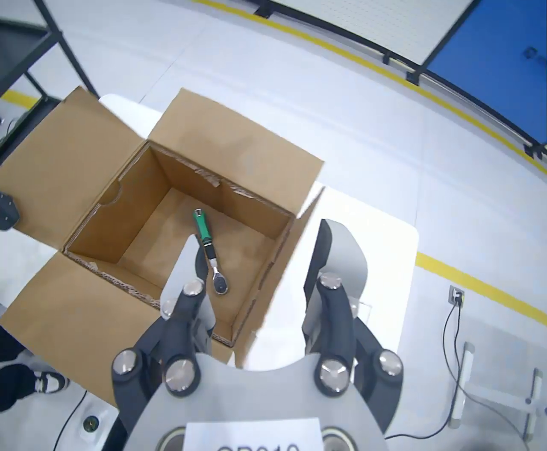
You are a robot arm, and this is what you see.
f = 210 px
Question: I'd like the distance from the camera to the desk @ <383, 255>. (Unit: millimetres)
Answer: Looks like 540 millimetres.

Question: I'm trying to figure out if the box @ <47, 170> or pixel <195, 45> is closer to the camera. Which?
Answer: That's the box @ <47, 170>.

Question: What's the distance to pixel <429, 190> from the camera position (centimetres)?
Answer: 144.8 centimetres.

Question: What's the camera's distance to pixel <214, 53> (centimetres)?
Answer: 151.0 centimetres.

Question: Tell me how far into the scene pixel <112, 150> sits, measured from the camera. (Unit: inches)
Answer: Estimated at 12.9 inches.

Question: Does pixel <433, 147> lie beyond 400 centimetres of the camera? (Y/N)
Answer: N

